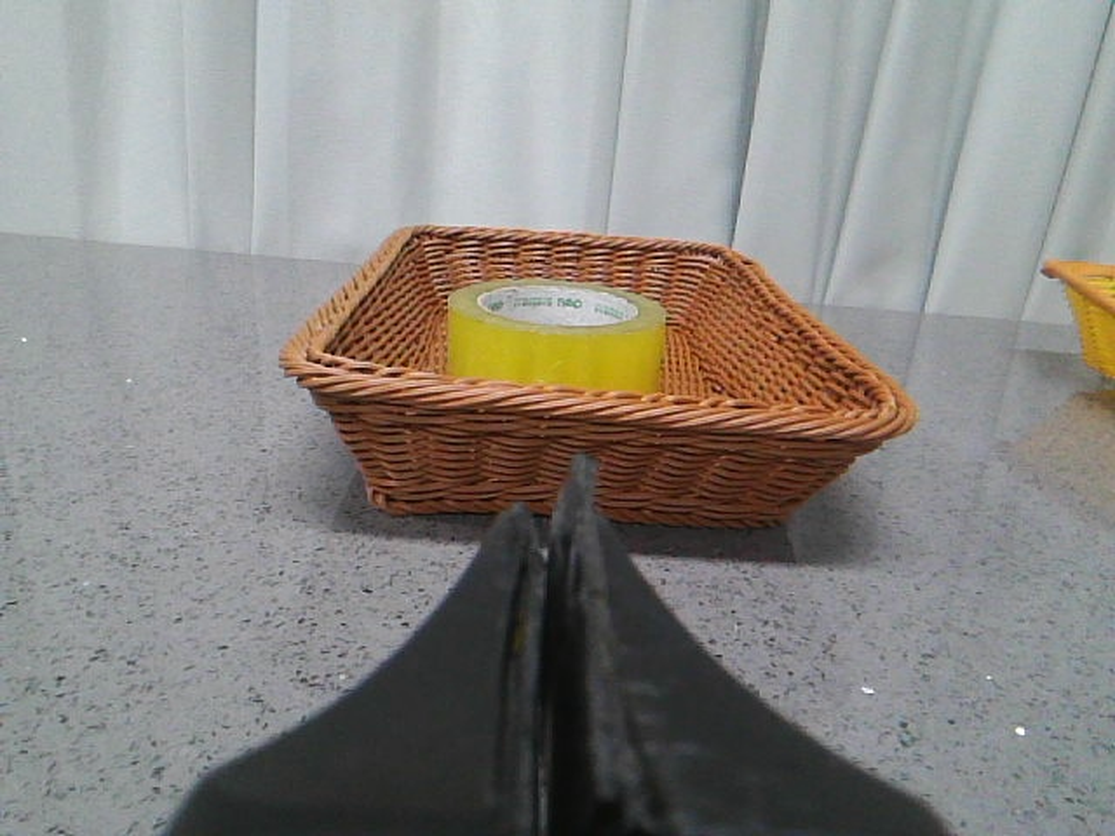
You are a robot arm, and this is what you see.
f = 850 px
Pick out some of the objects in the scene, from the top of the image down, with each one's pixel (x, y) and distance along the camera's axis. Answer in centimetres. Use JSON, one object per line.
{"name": "yellow tape roll", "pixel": [600, 337], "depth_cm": 38.4}
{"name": "brown wicker basket", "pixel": [743, 464], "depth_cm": 31.8}

